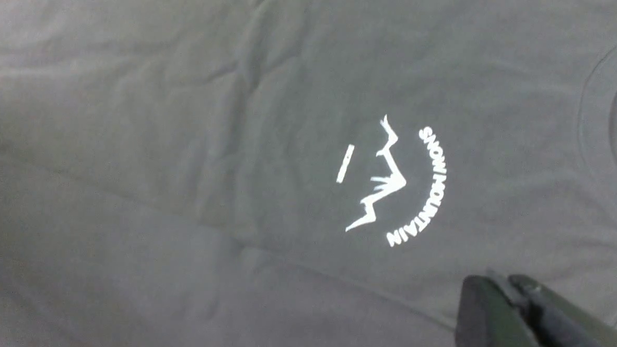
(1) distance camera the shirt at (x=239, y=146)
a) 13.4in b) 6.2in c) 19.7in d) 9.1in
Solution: a
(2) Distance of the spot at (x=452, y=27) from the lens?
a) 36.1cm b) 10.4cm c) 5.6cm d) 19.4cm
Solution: a
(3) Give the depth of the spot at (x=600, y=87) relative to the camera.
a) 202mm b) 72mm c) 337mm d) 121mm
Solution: c
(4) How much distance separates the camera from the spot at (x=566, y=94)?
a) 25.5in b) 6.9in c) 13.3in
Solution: c
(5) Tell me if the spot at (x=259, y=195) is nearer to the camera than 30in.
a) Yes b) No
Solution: a
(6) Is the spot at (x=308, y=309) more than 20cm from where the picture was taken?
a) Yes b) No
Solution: a
